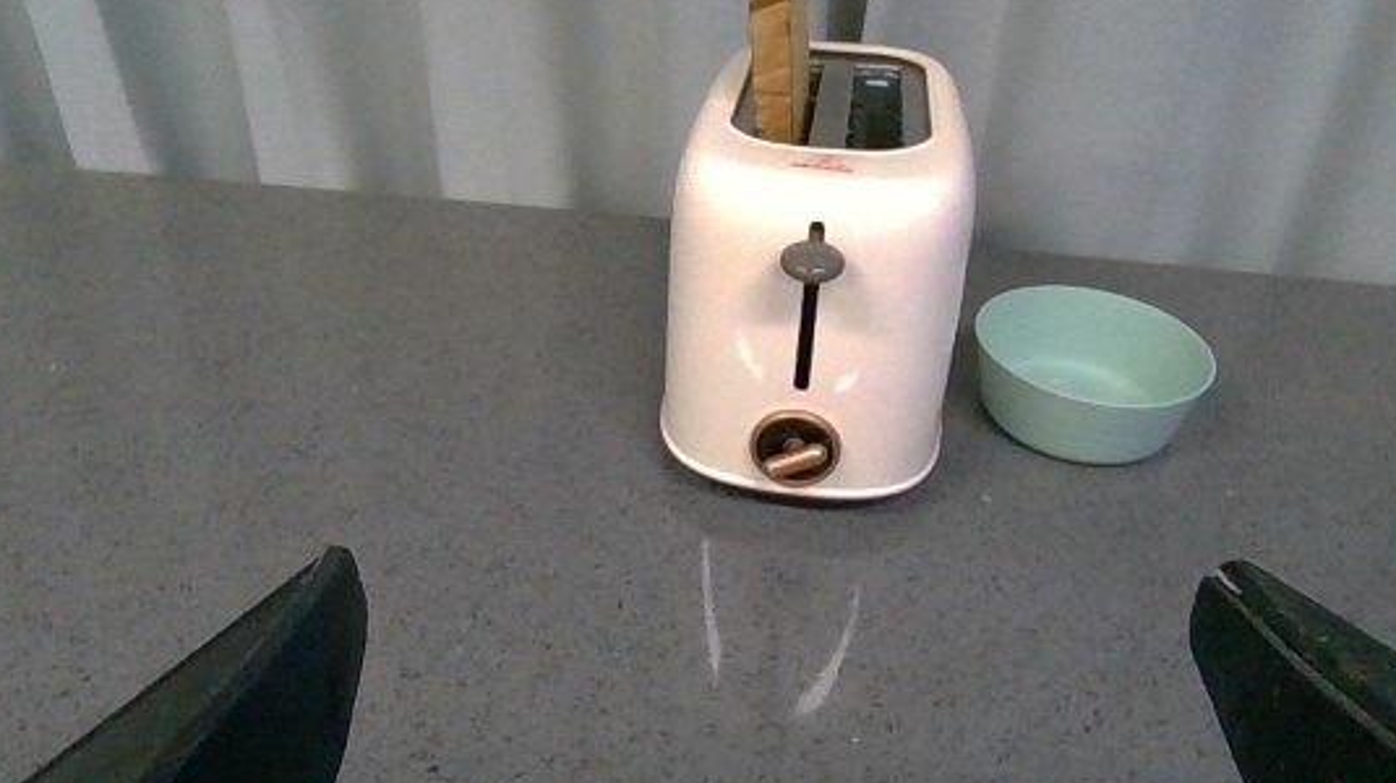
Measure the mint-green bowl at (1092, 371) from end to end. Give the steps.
Real size ≈ 11.3 cm
Endpoints: (980, 354), (1197, 398)
Apparent size = √((1197 - 980)² + (398 - 354)²) = 221 px
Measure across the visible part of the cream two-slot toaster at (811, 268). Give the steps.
Real size ≈ 12.1 cm
Endpoints: (671, 253), (961, 286)
Apparent size = √((961 - 671)² + (286 - 253)²) = 292 px
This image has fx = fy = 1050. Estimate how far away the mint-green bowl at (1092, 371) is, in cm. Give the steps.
Distance = focal length · real size / apparent size = 1050 · 11.3 / 221 = 53.7 cm
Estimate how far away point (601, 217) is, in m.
0.776
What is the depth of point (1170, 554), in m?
0.463
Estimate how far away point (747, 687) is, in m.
0.395
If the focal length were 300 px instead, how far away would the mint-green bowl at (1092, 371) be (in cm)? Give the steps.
Distance = focal length · real size / apparent size = 300 · 11.3 / 221 = 15.3 cm
